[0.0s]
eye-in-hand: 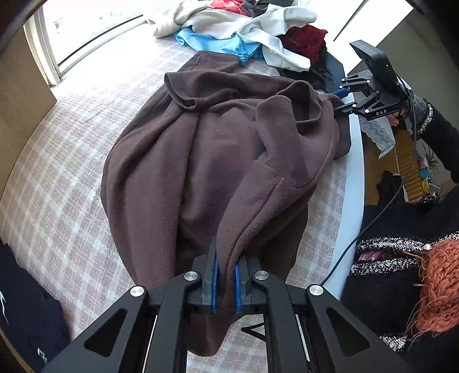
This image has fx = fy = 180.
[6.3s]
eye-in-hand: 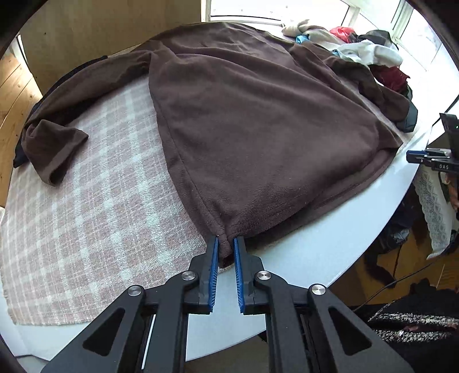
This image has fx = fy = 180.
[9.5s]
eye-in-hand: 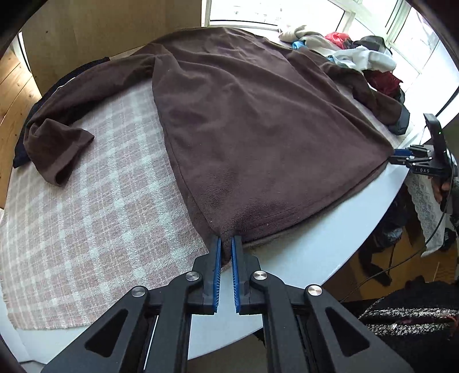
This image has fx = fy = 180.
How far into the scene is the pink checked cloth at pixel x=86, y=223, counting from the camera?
15.3 cm
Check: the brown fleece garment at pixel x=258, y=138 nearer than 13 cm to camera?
No
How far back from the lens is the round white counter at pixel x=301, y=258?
17.2 cm
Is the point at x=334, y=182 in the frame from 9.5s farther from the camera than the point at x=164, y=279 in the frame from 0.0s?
Yes
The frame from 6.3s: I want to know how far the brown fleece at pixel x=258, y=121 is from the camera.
17.6 cm
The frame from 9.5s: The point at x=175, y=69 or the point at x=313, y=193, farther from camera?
The point at x=175, y=69
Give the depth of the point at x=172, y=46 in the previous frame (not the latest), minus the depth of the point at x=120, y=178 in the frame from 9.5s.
5.7 cm
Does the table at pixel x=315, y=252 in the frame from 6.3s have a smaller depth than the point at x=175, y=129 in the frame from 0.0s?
Yes
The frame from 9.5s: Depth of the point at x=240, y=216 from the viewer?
15.1 cm
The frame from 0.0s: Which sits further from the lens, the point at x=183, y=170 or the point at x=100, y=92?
The point at x=100, y=92
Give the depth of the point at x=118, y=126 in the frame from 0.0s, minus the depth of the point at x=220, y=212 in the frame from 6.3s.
8.3 cm
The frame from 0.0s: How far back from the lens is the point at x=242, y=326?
17.6 cm
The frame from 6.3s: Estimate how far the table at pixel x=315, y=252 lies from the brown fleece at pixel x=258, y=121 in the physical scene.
14.8 cm
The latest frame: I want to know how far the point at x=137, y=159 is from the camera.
19.0 cm
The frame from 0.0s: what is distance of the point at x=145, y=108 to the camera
20.4 cm
